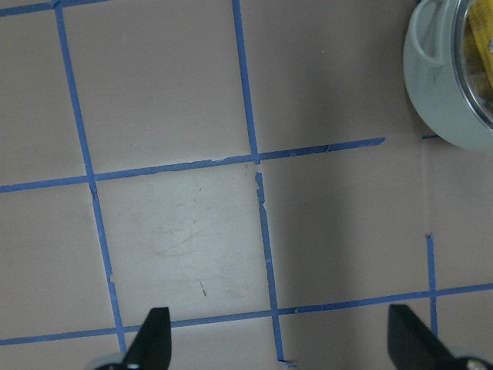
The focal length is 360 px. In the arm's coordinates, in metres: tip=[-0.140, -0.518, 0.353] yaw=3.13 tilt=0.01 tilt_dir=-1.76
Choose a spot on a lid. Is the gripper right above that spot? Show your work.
Lid: at (473, 28)
Spot straight below the gripper: (258, 199)
Gap right in the picture ≈ 0.249 m
Gap up in the picture ≈ 0.205 m
Picture right, in the arm's axes = (cos(yaw), sin(yaw)) = (cos(3.13), sin(3.13)) = (-1.000, 0.012)
Picture up, in the arm's axes = (-sin(yaw), cos(yaw)) = (-0.012, -1.000)
Move = gap right * picture right + gap up * picture up = 0.249 * (-1.000, 0.012) + 0.205 * (-0.012, -1.000) = (-0.251, -0.202) m
New position = tip + move = (-0.140, -0.518) + (-0.251, -0.202) = (-0.391, -0.720) m
Distance to move = sqrt((-0.251)^2 + (-0.202)^2) = 0.322 m
Lined up (within 0.02 m)? 0.322 >= 0.02, so no
